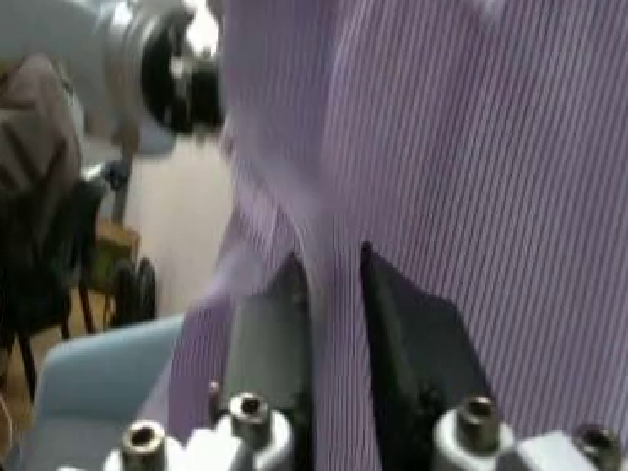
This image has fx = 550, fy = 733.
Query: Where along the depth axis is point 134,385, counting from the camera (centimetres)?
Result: 114.2 centimetres
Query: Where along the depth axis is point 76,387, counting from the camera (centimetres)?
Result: 110.6 centimetres
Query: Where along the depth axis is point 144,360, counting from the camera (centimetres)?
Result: 115.6 centimetres
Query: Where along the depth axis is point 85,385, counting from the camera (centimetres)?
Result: 111.1 centimetres
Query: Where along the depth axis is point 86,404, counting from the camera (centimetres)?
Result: 111.0 centimetres
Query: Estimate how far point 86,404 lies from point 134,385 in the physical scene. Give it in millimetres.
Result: 100 millimetres
